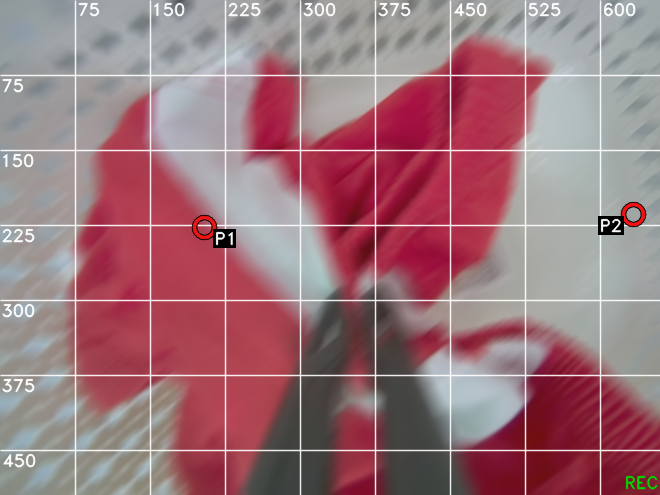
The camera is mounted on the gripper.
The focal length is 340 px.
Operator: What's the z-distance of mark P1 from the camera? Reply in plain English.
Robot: It's 120 millimeters away.
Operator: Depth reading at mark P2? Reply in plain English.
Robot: 143 millimeters or so.
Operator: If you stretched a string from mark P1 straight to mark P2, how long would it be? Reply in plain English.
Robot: roughly 188 millimeters
